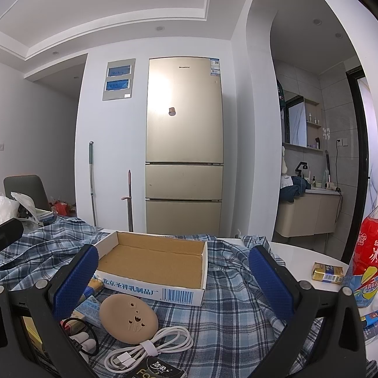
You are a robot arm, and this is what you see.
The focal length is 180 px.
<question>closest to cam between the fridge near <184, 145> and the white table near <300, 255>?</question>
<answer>white table</answer>
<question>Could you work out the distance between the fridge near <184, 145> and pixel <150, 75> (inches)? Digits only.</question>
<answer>23.0</answer>
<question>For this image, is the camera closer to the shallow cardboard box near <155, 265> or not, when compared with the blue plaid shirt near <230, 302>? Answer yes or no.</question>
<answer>no</answer>
